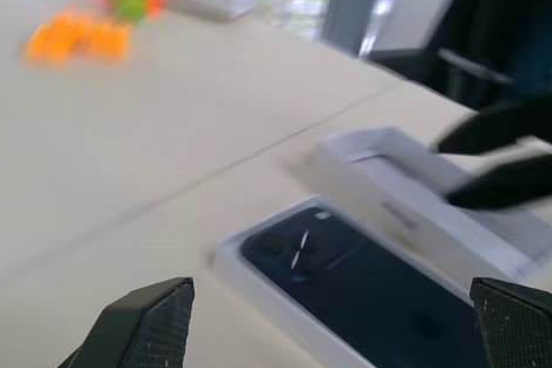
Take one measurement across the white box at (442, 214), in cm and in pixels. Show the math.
Actual size ~ 18.5 cm
Edge pixels: (323, 139), (534, 273)
Size in pixels = sqrt((534 - 323)**2 + (273 - 139)**2) = 250 px
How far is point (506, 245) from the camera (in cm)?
34.9
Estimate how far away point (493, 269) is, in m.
0.302
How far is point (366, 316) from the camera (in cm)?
23.6
